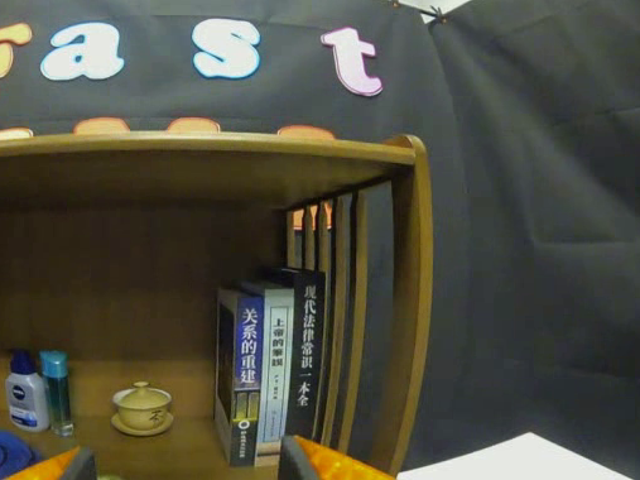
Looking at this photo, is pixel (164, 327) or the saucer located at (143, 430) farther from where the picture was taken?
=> Pixel (164, 327)
